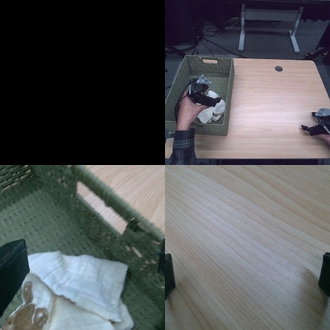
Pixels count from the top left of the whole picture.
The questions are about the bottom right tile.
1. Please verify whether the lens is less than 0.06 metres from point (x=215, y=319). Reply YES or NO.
NO.
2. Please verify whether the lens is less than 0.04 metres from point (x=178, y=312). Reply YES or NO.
NO.
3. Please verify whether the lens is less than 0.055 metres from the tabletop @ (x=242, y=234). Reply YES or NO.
NO.
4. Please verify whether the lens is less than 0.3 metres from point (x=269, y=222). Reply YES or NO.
YES.
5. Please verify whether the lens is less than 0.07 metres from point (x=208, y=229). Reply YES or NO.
NO.
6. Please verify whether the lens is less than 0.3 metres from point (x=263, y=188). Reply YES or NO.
YES.
